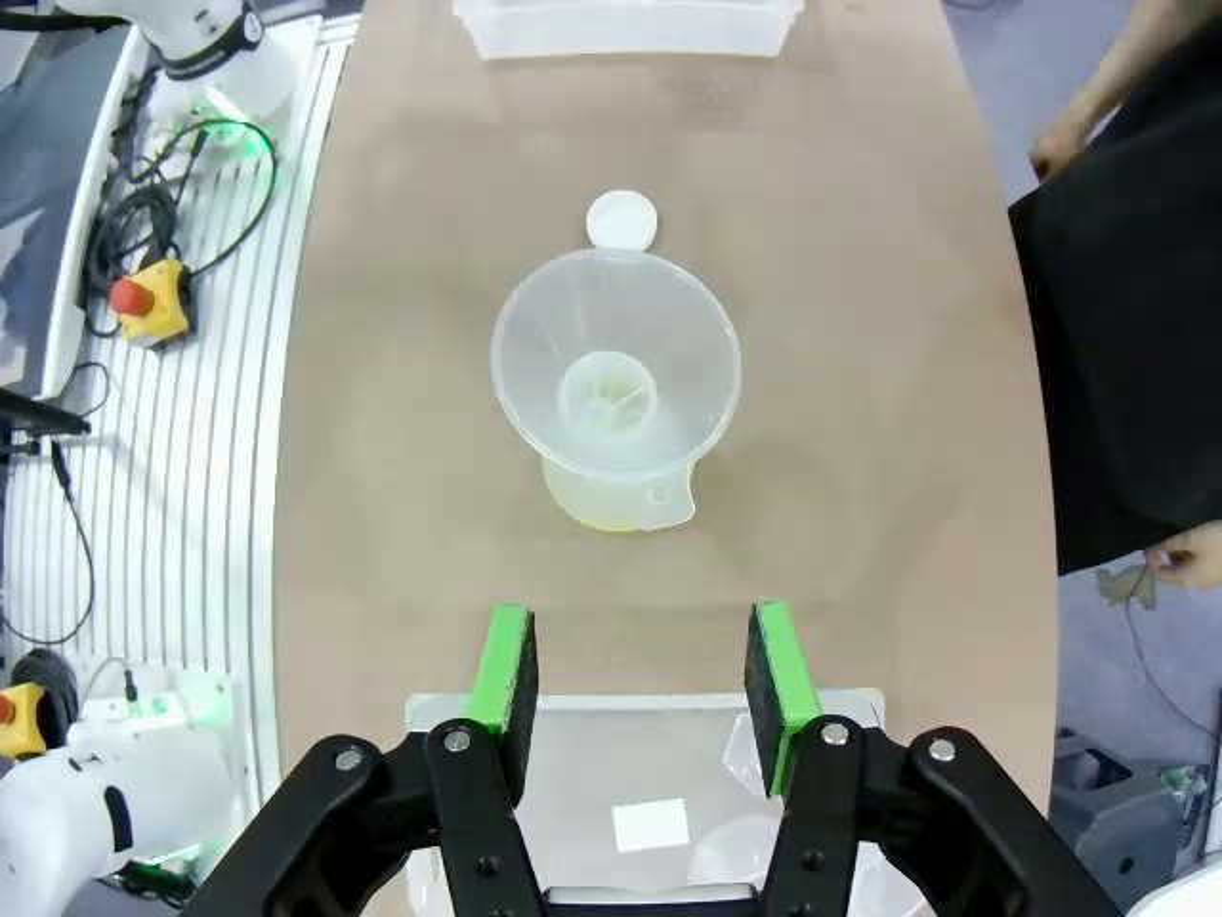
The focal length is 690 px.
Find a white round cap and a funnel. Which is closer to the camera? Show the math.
White round cap: pixel (621, 220), depth ~ 50.4 cm
Funnel: pixel (617, 363), depth ~ 32.0 cm
Depths: 32.0 < 50.4
Answer: funnel
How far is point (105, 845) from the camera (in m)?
0.381
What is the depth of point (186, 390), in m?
0.652
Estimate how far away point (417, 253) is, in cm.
51.4
